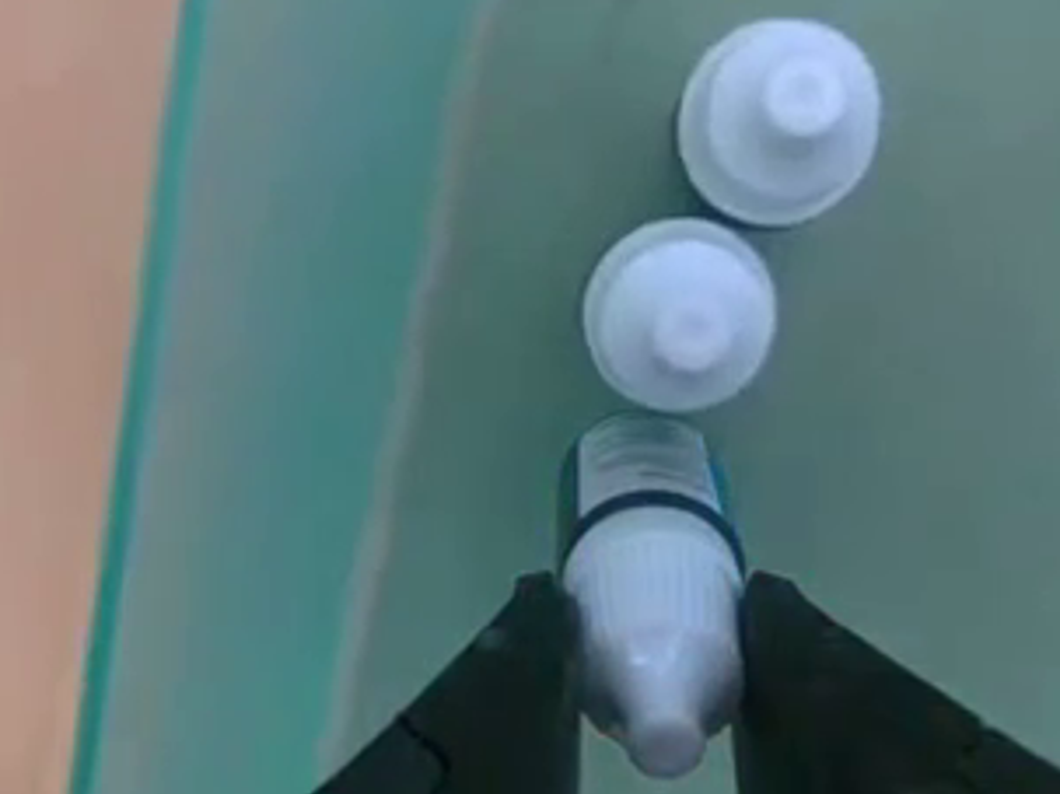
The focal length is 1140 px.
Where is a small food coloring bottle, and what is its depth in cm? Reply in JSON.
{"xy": [648, 547], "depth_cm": 10.2}
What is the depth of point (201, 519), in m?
0.146
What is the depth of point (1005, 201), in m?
0.130
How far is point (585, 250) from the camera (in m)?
0.135
